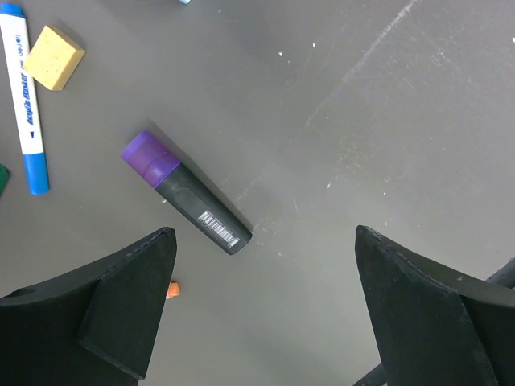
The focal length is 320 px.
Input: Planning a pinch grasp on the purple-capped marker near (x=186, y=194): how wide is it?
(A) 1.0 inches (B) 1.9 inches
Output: A
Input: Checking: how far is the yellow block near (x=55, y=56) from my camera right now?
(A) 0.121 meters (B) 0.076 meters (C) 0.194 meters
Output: C
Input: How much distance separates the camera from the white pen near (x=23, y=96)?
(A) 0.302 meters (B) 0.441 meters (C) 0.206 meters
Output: C
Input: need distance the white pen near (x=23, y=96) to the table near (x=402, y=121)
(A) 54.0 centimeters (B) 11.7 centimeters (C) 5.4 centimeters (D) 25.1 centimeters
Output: D
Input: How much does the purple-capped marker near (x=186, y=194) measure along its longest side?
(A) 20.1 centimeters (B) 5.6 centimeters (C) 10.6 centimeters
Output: C
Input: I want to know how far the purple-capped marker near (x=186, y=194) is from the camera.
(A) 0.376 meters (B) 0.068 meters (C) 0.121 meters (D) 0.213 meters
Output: D
